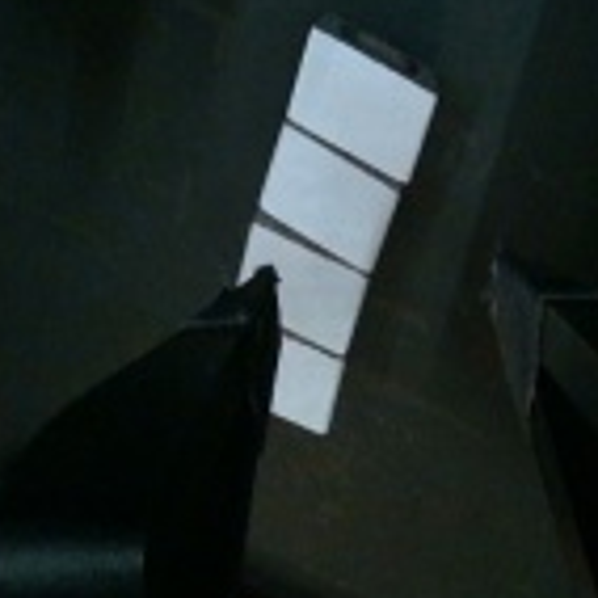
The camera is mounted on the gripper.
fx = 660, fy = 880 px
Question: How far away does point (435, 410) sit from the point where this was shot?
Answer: 9.8 inches

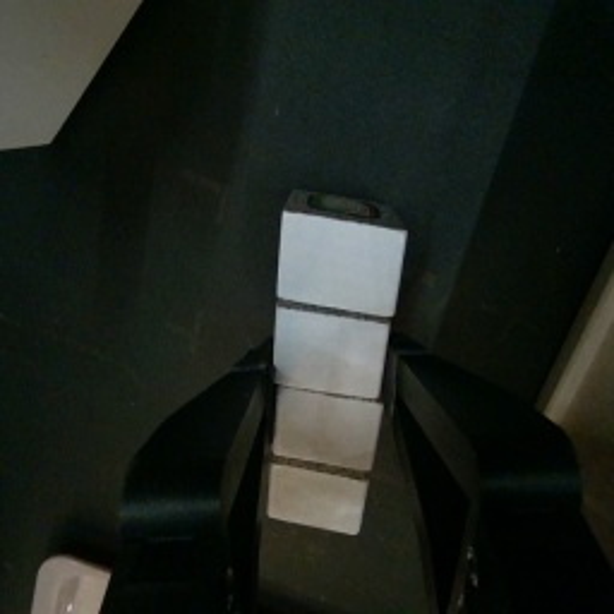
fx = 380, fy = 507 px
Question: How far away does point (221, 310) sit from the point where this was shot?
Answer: 6.6 inches

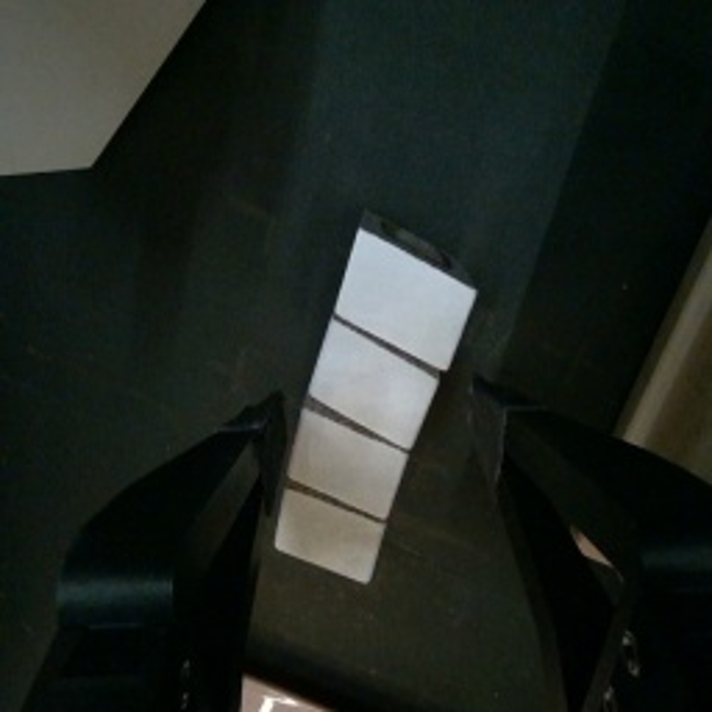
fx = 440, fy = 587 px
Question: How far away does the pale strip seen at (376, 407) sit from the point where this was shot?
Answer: 5.6 inches

